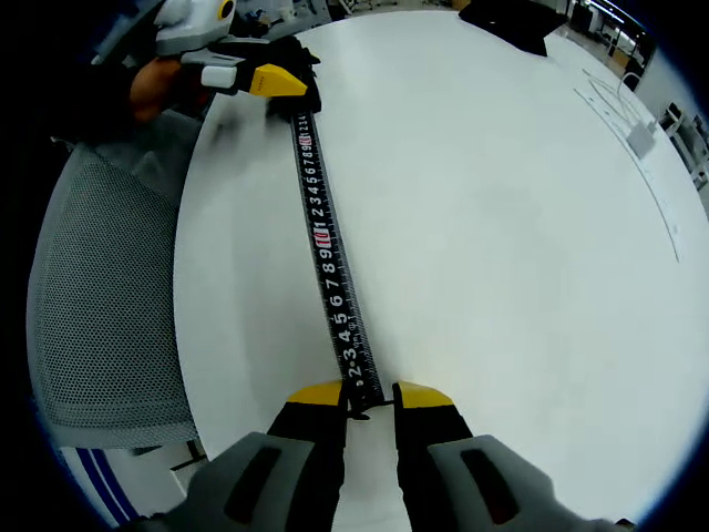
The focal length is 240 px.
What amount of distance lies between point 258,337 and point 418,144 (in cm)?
18.5

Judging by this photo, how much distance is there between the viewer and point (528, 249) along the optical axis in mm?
128

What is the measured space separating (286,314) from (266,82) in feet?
0.601

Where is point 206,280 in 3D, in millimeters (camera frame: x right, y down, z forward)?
(-131, 8, 165)

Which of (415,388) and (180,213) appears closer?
(415,388)

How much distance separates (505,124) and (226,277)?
10.88 inches

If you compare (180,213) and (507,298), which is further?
(180,213)

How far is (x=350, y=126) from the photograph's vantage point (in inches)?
7.03

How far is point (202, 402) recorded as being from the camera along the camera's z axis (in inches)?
5.46

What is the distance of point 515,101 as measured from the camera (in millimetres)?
163

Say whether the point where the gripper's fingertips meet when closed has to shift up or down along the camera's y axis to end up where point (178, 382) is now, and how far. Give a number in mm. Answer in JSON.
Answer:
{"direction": "down", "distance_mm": 44}

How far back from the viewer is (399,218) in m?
0.149

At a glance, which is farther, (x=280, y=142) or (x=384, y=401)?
(x=280, y=142)

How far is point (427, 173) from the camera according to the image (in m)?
0.154

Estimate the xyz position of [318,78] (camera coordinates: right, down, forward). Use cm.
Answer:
(-5.7, -24.3, 21.7)

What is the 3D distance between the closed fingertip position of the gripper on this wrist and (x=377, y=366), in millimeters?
9

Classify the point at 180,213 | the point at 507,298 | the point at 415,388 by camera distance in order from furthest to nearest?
the point at 180,213 → the point at 507,298 → the point at 415,388

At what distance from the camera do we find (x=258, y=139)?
0.199 metres

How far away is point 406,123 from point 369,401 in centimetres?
20.6

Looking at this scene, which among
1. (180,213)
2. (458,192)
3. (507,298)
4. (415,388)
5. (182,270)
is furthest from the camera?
(180,213)

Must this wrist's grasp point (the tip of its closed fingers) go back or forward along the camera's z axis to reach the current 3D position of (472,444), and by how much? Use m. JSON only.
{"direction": "back", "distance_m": 0.074}

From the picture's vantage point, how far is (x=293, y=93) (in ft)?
0.479

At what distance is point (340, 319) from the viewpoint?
119 mm

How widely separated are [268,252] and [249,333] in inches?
2.33

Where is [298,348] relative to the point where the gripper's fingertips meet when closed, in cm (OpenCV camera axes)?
(-4.5, -1.4, 1.3)

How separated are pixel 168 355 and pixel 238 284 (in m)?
0.119

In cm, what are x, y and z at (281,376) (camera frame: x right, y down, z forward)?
(-5.3, 6.8, 13.5)
